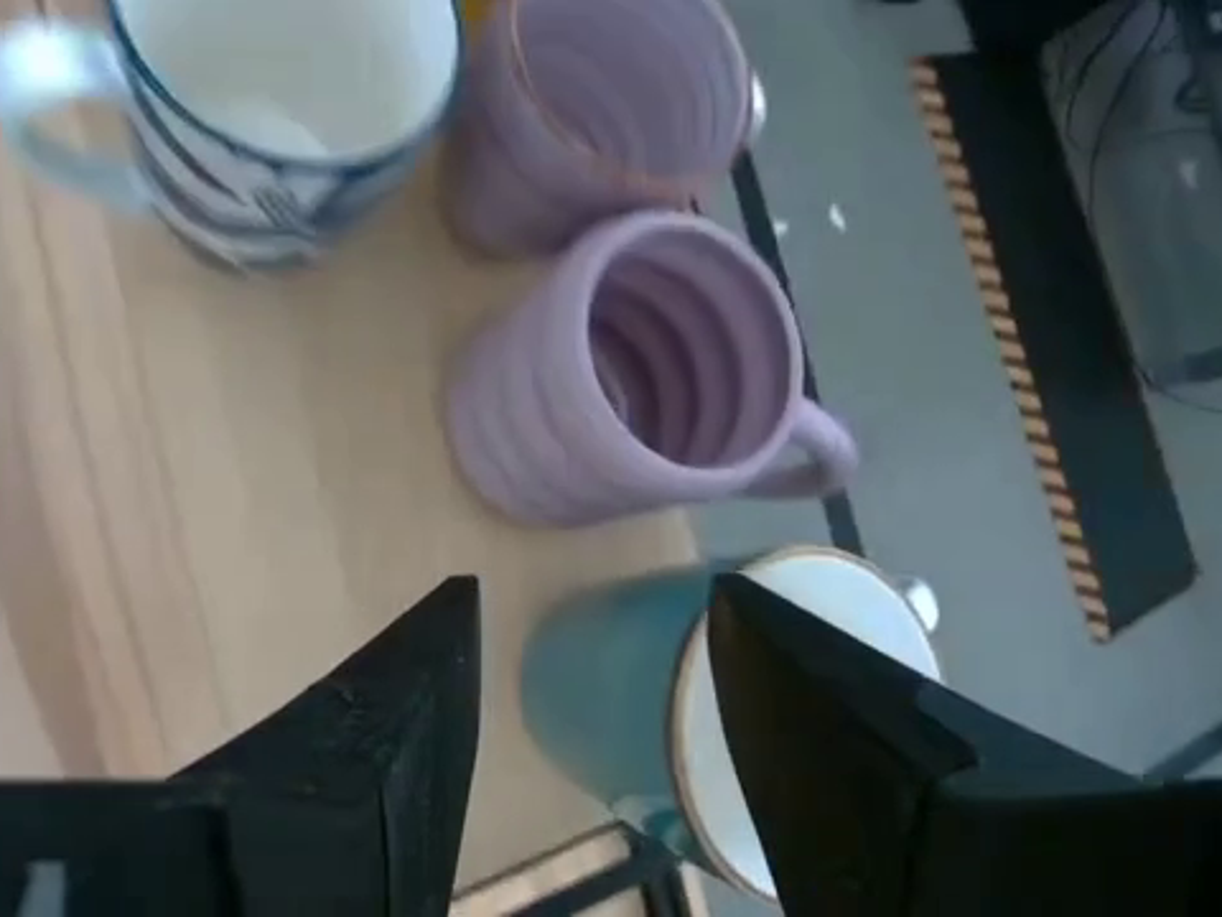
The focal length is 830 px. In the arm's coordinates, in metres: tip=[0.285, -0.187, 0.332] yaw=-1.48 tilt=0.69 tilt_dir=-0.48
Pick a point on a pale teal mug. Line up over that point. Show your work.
Pale teal mug: pixel (619, 704)
Going straight down, the gripper lands at: (322, 625)
Offset right in the picture: about 0.071 m
Offset up in the picture: about -0.023 m
Picture right, in the arm's axes = (cos(yaw), sin(yaw)) = (cos(-1.48), sin(-1.48)) = (0.091, -0.996)
Picture up, in the arm's axes = (-sin(yaw), cos(yaw)) = (0.996, 0.091)
Move = offset right * picture right + offset up * picture up = 0.071 * (0.091, -0.996) + (-0.023) * (0.996, 0.091) = (-0.016, -0.073) m
Target = tip + move = (0.285, -0.187) + (-0.016, -0.073) = (0.269, -0.260) m
Distance to move = sqrt((-0.016)^2 + (-0.073)^2) = 0.075 m
Lined up before moving (within 0.02 m)? 0.075 >= 0.02, so no
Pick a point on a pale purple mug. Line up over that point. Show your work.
Pale purple mug: pixel (619, 360)
Going straight down, the gripper lands at: (322, 625)
Offset right in the picture: about 0.088 m
Offset up in the picture: about 0.091 m
Picture right, in the arm's axes = (cos(yaw), sin(yaw)) = (cos(-1.48), sin(-1.48)) = (0.091, -0.996)
Picture up, in the arm's axes = (-sin(yaw), cos(yaw)) = (0.996, 0.091)
Move = offset right * picture right + offset up * picture up = 0.088 * (0.091, -0.996) + 0.091 * (0.996, 0.091) = (0.099, -0.079) m
Target = tip + move = (0.285, -0.187) + (0.099, -0.079) = (0.384, -0.266) m
Distance to move = sqrt(0.099^2 + (-0.079)^2) = 0.127 m
Lined up before moving (within 0.02 m)? 0.127 >= 0.02, so no
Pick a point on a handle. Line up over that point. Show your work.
Handle: pixel (813, 480)
Going straight down, the gripper lands at: (322, 625)
Offset right in the picture: about 0.143 m
Offset up in the picture: about 0.048 m
Picture right, in the arm's axes = (cos(yaw), sin(yaw)) = (cos(-1.48), sin(-1.48)) = (0.091, -0.996)
Picture up, in the arm's axes = (-sin(yaw), cos(yaw)) = (0.996, 0.091)
Move = offset right * picture right + offset up * picture up = 0.143 * (0.091, -0.996) + 0.048 * (0.996, 0.091) = (0.061, -0.138) m
Target = tip + move = (0.285, -0.187) + (0.061, -0.138) = (0.346, -0.325) m
Distance to move = sqrt(0.061^2 + (-0.138)^2) = 0.151 m
Lined up before moving (within 0.02 m)? 0.151 >= 0.02, so no
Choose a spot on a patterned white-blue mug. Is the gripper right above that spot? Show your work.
Patterned white-blue mug: pixel (281, 92)
Going straight down, the gripper lands at: (322, 625)
Offset right in the picture: about -0.037 m
Offset up in the picture: about 0.121 m
Picture right, in the arm's axes = (cos(yaw), sin(yaw)) = (cos(-1.48), sin(-1.48)) = (0.091, -0.996)
Picture up, in the arm's axes = (-sin(yaw), cos(yaw)) = (0.996, 0.091)
Move = offset right * picture right + offset up * picture up = -0.037 * (0.091, -0.996) + 0.121 * (0.996, 0.091) = (0.117, 0.048) m
Target = tip + move = (0.285, -0.187) + (0.117, 0.048) = (0.402, -0.139) m
Distance to move = sqrt(0.117^2 + 0.048^2) = 0.126 m
Lined up (within 0.02 m)? 0.126 >= 0.02, so no
